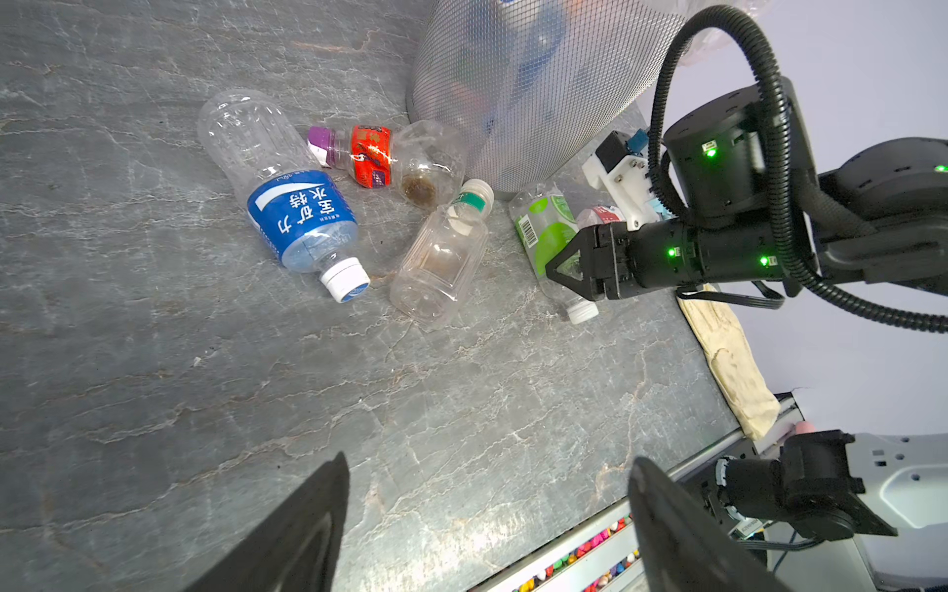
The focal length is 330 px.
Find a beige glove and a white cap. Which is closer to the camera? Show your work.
Beige glove: at (716, 325), depth ≈ 55.8 cm
White cap: at (343, 278), depth ≈ 25.6 cm
Compare the depths: 25.6 < 55.8
Answer: white cap
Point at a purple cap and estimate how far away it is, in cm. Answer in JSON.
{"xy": [321, 134], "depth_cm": 30.4}
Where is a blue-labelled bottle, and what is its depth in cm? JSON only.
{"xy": [297, 208], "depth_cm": 23.9}
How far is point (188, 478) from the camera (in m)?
0.208
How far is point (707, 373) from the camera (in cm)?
51.7
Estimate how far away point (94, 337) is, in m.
0.210
